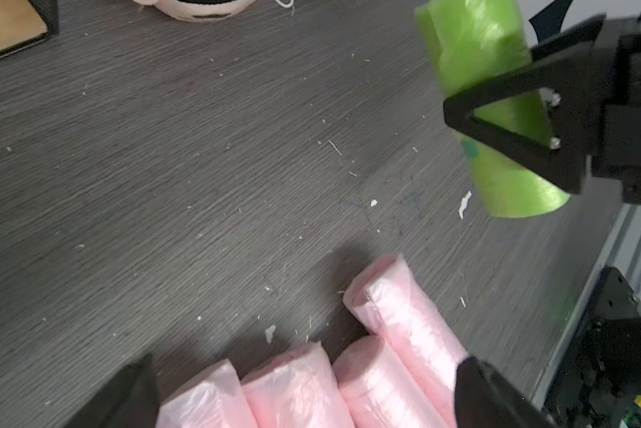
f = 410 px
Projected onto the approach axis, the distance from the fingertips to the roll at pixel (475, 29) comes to 6 in.
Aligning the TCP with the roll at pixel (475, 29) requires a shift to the right.
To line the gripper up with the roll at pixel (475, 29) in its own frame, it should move 4 in to the right and 2 in up.
